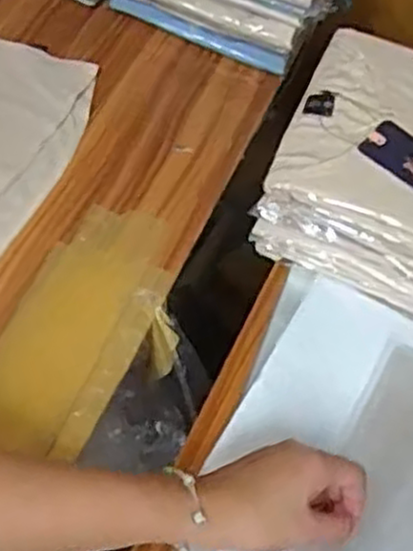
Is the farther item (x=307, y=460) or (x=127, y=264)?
(x=127, y=264)

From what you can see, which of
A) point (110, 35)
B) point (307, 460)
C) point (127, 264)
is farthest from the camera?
point (110, 35)

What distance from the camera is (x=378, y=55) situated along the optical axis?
0.698 meters

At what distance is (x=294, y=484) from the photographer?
1.599ft

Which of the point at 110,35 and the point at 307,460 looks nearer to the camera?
the point at 307,460

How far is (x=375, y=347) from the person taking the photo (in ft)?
2.111

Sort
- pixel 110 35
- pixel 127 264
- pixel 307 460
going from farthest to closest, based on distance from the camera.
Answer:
1. pixel 110 35
2. pixel 127 264
3. pixel 307 460

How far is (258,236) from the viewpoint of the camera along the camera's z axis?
2.205ft

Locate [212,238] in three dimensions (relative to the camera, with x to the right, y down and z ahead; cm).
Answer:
(0.7, -6.6, 129.3)

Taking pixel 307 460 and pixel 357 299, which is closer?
pixel 307 460

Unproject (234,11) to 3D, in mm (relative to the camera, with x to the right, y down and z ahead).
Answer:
(28, -280, 784)

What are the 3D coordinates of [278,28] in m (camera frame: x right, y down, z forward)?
(0.073, -0.258, 0.778)

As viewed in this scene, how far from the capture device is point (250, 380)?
61.7cm

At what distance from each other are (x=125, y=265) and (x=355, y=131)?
0.225 m

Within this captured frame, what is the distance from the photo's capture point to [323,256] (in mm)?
657

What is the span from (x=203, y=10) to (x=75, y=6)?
15.7cm

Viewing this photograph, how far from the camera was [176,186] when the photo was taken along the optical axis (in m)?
0.718

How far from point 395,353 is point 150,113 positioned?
33.7 centimetres

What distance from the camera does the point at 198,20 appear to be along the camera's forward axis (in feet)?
2.656

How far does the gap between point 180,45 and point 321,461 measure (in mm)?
505

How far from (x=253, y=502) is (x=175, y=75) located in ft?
1.600

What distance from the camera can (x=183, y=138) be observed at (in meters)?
0.752

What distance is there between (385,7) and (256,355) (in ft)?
1.937
